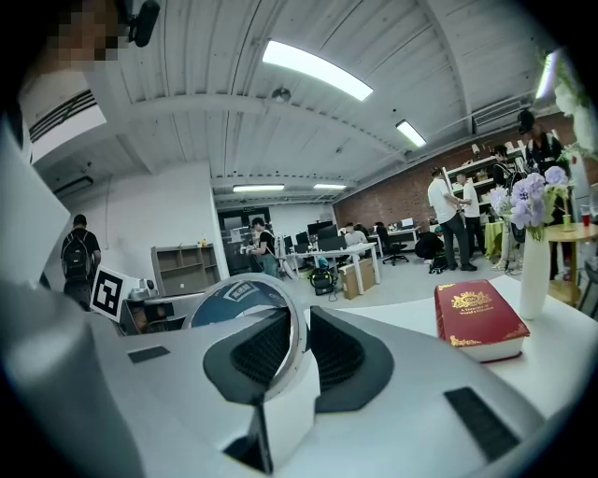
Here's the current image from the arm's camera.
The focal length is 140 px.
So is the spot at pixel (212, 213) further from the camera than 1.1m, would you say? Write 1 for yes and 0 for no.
1
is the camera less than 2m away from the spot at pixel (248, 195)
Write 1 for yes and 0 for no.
0
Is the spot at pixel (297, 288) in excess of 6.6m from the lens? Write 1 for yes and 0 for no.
0
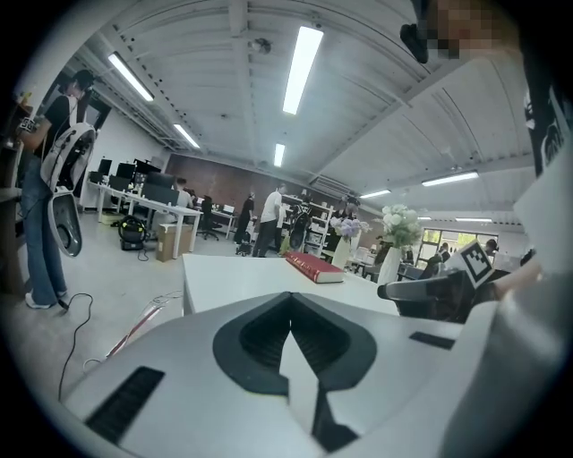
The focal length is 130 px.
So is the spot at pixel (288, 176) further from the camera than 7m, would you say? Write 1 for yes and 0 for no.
0
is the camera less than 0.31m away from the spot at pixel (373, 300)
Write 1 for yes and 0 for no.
0
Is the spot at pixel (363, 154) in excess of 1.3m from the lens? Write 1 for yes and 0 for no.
1
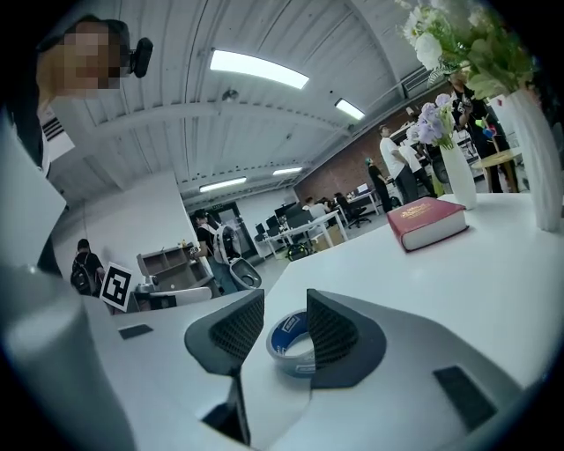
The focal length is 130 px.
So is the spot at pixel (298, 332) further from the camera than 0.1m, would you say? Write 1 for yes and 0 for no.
1
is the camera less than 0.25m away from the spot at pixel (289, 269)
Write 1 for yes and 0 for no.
0
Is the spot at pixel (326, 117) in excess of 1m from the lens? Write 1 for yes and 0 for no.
1
